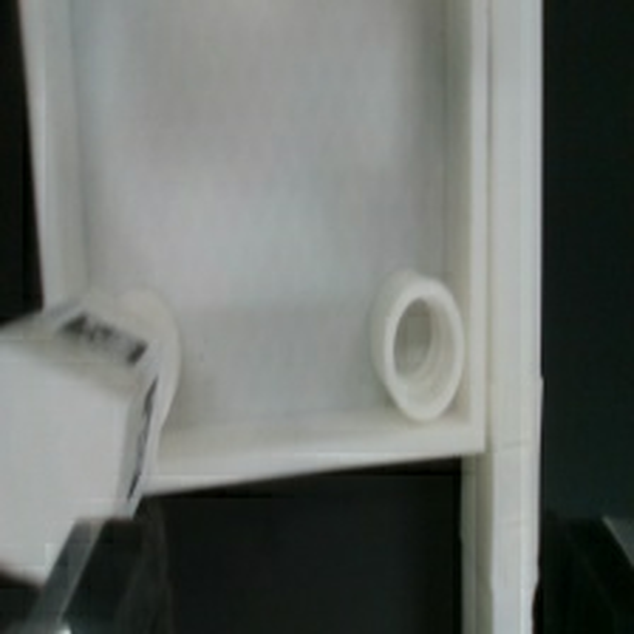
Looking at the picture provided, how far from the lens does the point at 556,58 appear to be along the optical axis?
0.20 meters

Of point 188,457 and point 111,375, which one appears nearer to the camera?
point 111,375

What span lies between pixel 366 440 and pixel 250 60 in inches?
3.87

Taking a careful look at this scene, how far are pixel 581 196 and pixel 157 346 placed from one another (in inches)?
7.44

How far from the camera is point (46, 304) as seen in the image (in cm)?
15.8

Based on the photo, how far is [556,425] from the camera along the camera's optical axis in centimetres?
21.7

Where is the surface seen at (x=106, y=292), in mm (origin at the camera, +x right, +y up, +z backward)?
(-87, 4, -181)

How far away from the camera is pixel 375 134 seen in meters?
0.19

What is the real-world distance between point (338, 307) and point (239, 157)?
55 mm

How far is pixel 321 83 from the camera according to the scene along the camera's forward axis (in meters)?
0.19

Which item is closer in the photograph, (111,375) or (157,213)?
(111,375)

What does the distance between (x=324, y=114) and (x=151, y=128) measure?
0.230ft

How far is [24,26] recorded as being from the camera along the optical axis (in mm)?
148

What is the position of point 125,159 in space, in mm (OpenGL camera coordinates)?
(-78, 34, -180)

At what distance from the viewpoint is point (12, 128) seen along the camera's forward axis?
175 millimetres

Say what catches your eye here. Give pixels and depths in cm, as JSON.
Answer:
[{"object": "empty round socket", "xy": [425, 346], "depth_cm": 19.8}, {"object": "leg", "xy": [80, 431], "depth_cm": 10.2}]

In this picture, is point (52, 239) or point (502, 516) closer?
point (52, 239)

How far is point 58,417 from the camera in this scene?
0.332 feet
